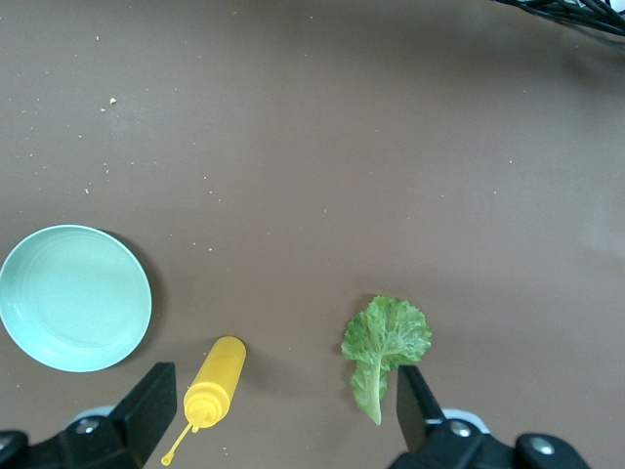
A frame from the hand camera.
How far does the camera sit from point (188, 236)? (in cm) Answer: 50.9 centimeters
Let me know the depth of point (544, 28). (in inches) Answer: 19.4 inches
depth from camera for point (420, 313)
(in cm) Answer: 52.6 centimeters
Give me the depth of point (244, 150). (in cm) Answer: 49.8 centimeters
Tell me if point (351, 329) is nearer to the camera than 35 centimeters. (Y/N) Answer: N
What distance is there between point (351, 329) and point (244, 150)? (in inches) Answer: 11.2 inches
